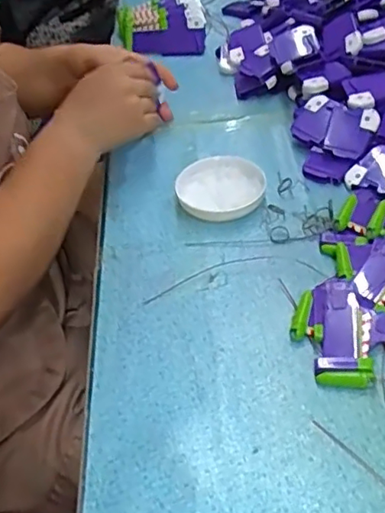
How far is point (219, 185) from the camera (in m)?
0.597
